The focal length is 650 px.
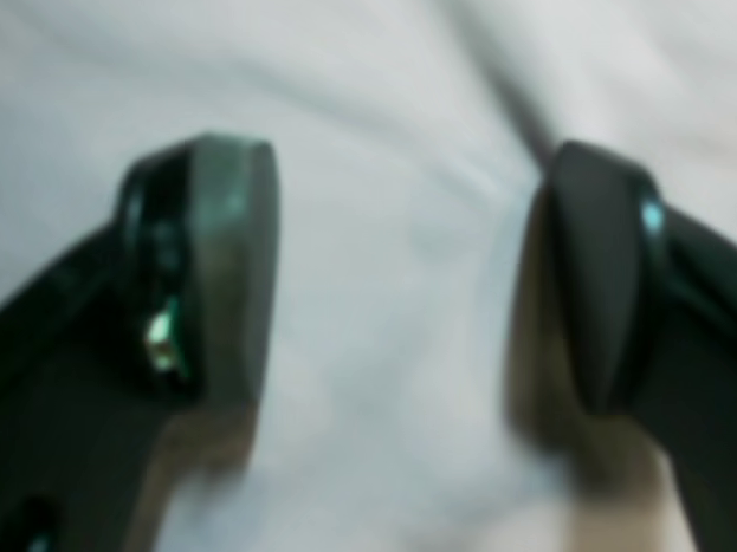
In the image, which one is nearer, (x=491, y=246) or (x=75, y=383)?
(x=75, y=383)

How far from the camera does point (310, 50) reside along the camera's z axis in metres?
0.124

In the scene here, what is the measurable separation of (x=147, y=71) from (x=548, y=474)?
0.107m

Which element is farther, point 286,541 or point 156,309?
point 286,541

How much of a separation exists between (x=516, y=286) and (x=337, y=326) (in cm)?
3.3

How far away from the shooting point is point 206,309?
0.083m

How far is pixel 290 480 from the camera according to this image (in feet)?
0.386

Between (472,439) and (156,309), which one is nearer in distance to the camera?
(156,309)

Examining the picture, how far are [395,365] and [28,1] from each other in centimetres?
10.2

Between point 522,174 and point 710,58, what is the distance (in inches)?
1.72

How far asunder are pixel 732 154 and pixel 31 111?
13.6 cm

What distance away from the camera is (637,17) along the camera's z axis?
119 millimetres

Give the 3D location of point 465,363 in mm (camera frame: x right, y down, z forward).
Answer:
(17, 15, 115)

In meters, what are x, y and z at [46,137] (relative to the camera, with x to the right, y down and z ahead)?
(-0.062, -0.027, 0.128)

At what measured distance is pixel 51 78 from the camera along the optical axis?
0.425 feet

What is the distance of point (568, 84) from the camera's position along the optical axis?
0.118m

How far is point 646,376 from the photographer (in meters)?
0.085

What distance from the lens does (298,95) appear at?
4.88 inches

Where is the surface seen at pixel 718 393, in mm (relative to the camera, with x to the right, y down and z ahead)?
(40, 13, 73)

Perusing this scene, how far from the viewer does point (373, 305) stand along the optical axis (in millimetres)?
118
